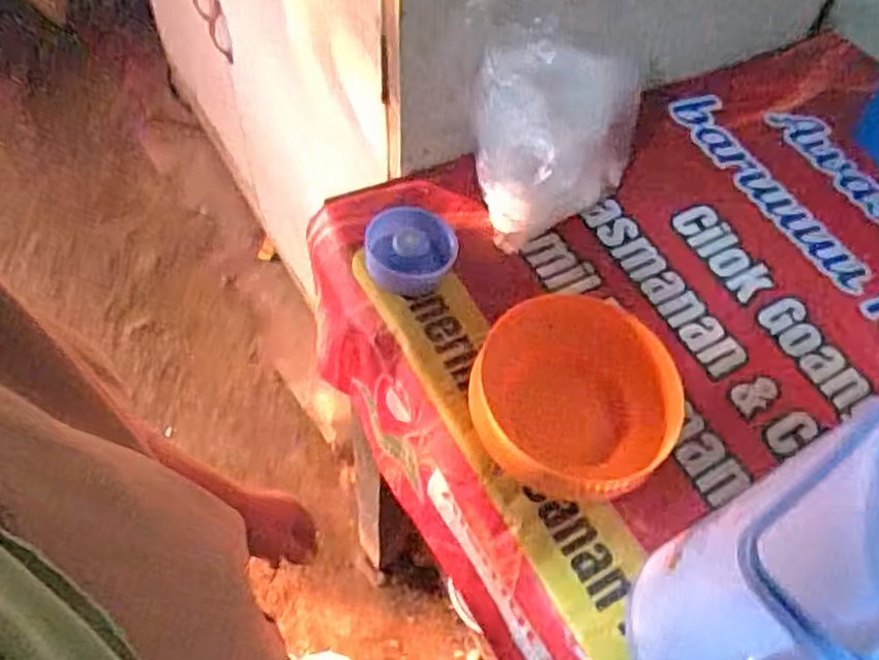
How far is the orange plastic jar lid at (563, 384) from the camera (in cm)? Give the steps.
Endpoints: (468, 399), (686, 399)
Physical size: about 16.5 cm
Size in pixels = 686 - 468 = 218 px
Focal length: about 750 px
Depth = focal length * physical size / size in pixels = 750 * 16.5 / 218 = 56.8 cm
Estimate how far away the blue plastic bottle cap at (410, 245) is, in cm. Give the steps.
Endpoints: (363, 250), (458, 250)
Physical size: about 8.0 cm
Size in pixels = 458 - 363 = 95 px
Depth = focal length * physical size / size in pixels = 750 * 8.0 / 95 = 63.2 cm
